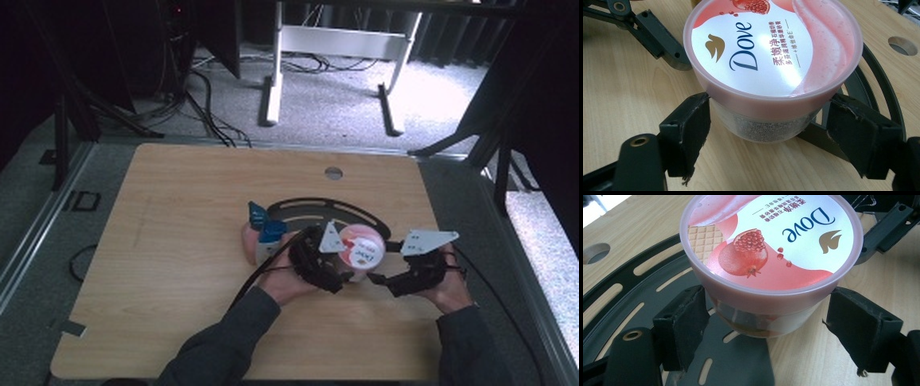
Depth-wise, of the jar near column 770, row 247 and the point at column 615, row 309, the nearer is the jar near column 770, row 247.
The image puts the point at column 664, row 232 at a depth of three hundred two millimetres.
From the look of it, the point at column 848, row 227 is seventy-nine millimetres from the camera.
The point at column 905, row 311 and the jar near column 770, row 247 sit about two hundred eleven millimetres from each other.
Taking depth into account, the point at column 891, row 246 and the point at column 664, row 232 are three hundred nineteen millimetres apart.
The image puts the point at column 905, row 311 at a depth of one hundred ninety-four millimetres.
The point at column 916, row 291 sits two hundred seven millimetres from the camera.
